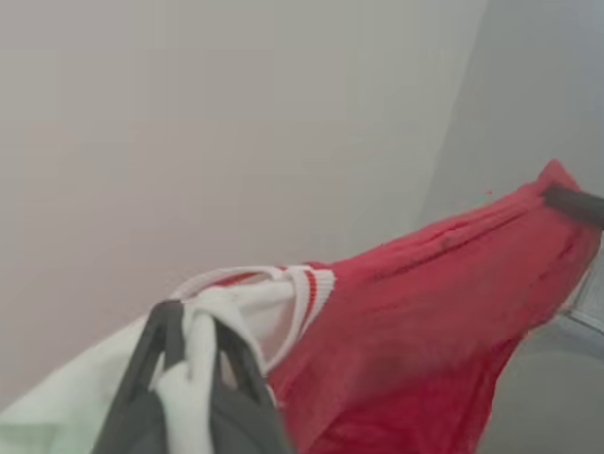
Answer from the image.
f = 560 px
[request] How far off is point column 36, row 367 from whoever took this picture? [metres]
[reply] 0.379
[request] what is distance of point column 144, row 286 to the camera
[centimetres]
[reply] 41.7
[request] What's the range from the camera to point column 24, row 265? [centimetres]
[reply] 34.2
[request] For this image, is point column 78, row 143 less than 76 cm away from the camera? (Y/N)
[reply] Y
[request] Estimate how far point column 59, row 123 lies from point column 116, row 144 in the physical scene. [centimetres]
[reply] 4.1
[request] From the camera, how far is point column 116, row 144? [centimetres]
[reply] 34.7
